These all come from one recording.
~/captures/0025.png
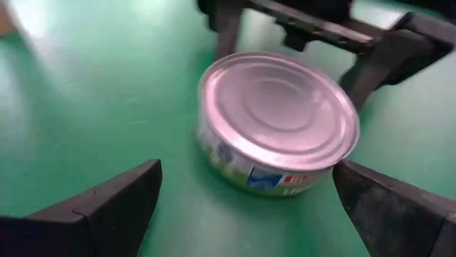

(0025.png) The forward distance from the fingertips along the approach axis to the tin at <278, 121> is 0.01 m.
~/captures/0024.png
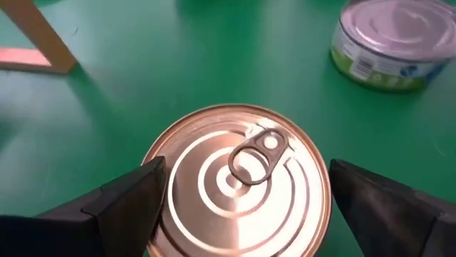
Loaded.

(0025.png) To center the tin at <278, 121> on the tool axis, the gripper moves 0.01 m to the right and 0.02 m up.
